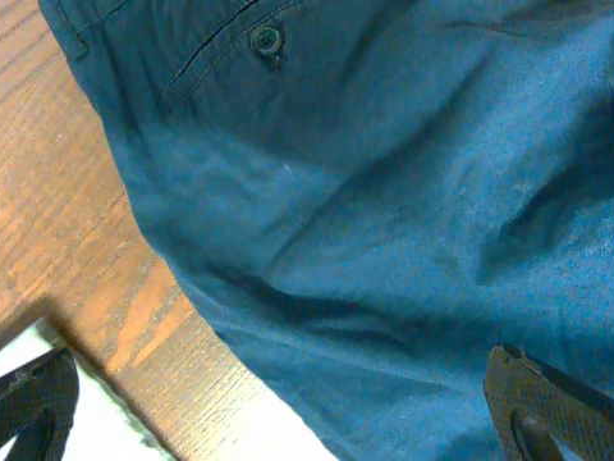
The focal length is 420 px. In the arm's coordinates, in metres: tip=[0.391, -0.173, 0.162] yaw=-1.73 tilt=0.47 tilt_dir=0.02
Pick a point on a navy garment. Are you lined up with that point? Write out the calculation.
Navy garment: at (404, 160)
Where the gripper would land: (299, 304)
Gap right in the image ≈ 0.047 m
Gap up in the image ≈ 0.067 m
Image right, in the arm's axes = (cos(yaw), sin(yaw)) = (cos(-1.73), sin(-1.73)) = (-0.159, -0.987)
Image up, in the arm's axes = (-sin(yaw), cos(yaw)) = (0.987, -0.159)
Move = gap right × image right + gap up × image up = 0.047 × (-0.159, -0.987) + 0.067 × (0.987, -0.159) = (0.059, -0.057) m
Target = tip + move = (0.391, -0.173) + (0.059, -0.057) = (0.450, -0.230) m
Distance to move = √(0.059² + (-0.057)²) = 0.082 m
Lined up (within 0.02 m)? 0.082 ≥ 0.02, so no
